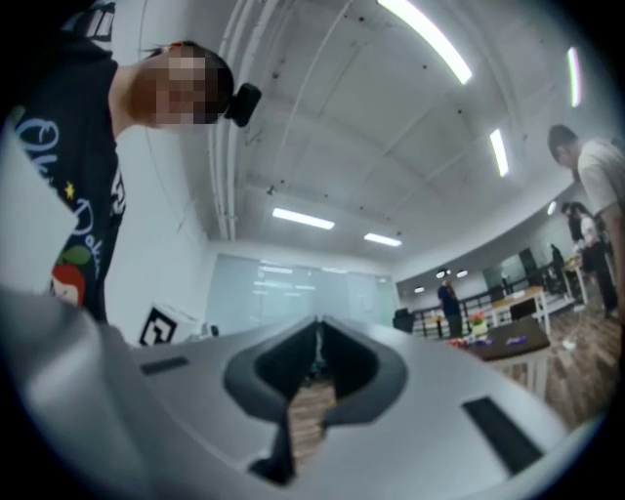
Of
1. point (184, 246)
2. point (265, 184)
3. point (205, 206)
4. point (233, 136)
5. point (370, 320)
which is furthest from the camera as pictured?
point (370, 320)

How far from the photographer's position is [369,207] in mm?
3695

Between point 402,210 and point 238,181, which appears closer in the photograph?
point 238,181

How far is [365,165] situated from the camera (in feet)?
8.615

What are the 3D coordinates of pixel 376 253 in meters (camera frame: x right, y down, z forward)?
(2.038, 0.278, 4.909)

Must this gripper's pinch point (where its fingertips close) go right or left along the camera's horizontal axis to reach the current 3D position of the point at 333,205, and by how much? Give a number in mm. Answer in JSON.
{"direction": "right", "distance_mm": 377}

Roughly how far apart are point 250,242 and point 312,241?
5.263 feet

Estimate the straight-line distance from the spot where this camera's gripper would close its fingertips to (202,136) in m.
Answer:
2.691

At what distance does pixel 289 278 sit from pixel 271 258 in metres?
0.613

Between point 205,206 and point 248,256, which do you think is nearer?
point 205,206

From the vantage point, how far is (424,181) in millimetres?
2842

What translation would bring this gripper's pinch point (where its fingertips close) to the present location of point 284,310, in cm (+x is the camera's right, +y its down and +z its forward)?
(-68.8, 129.8, 277.1)

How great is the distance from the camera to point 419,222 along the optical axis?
4216 mm

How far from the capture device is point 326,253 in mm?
3978

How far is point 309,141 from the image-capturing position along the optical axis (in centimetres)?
217.9

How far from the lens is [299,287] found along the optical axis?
3.230m

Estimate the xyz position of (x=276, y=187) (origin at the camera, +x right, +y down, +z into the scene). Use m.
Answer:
(-0.891, -1.247, 2.999)

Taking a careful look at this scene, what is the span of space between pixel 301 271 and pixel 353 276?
60.39 inches

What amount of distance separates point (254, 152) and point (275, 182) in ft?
2.459

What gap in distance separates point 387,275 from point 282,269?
3503 mm

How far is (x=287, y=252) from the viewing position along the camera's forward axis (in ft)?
11.393

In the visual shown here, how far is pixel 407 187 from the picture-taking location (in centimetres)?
308.1

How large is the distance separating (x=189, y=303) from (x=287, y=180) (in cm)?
298.9

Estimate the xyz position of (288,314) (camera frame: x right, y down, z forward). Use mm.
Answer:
(-613, 1453, 2864)

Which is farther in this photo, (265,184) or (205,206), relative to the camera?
(265,184)

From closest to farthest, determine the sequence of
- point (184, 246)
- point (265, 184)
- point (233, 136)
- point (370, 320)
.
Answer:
1. point (233, 136)
2. point (184, 246)
3. point (265, 184)
4. point (370, 320)

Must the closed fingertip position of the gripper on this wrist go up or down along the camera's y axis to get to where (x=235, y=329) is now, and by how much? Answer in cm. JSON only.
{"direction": "down", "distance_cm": 152.7}
